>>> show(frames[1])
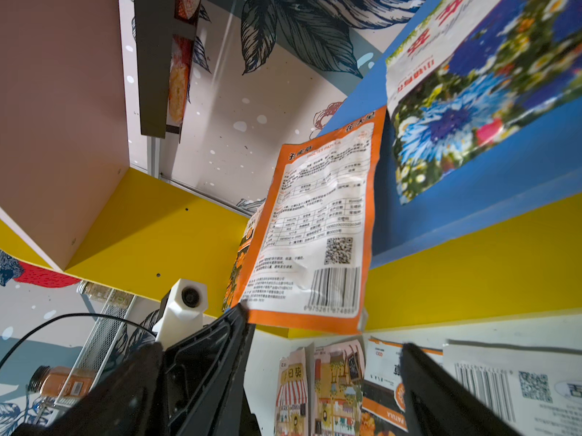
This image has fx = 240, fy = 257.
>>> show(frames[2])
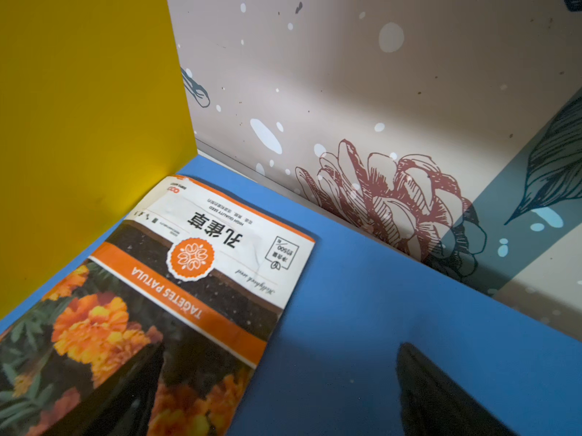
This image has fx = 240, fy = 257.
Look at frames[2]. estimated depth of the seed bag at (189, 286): 121 millimeters
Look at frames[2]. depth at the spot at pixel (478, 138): 257 millimeters
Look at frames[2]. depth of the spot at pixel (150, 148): 142 millimeters
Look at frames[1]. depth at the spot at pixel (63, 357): 559 millimeters
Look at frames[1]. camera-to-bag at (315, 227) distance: 165 millimeters
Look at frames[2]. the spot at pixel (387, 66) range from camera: 254 millimeters
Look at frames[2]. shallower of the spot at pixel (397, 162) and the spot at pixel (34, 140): the spot at pixel (34, 140)
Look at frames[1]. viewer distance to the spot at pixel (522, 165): 100 millimeters
